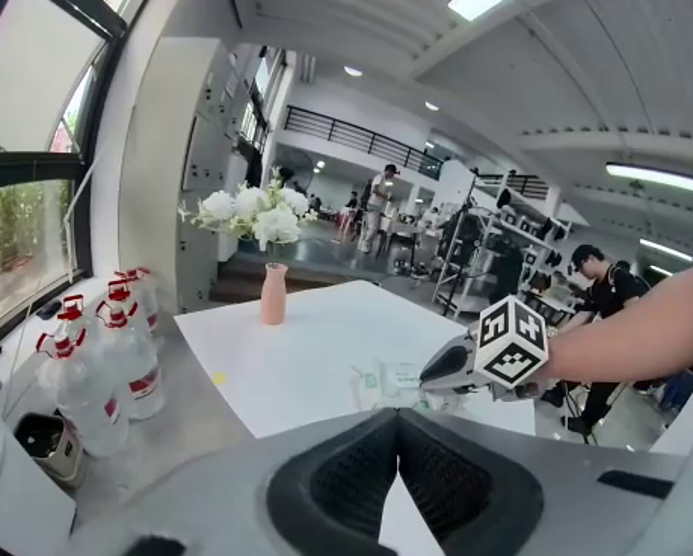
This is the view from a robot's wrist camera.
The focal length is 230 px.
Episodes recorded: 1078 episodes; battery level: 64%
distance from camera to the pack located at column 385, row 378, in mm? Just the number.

363

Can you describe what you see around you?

I see a white tabletop with a pink vase of white flowers and a small white and green packet, which another gripper with a patterned cube on it is reaching towards. Large clear bottles with red caps and handles stand to the left near a window. Behind the table is a big indoor space with shelves, an upper railing and a few people.

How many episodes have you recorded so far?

I have recorded 1078 episodes so far.

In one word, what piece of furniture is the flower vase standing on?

Table

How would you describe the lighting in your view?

Bright, with daylight and ceiling lights

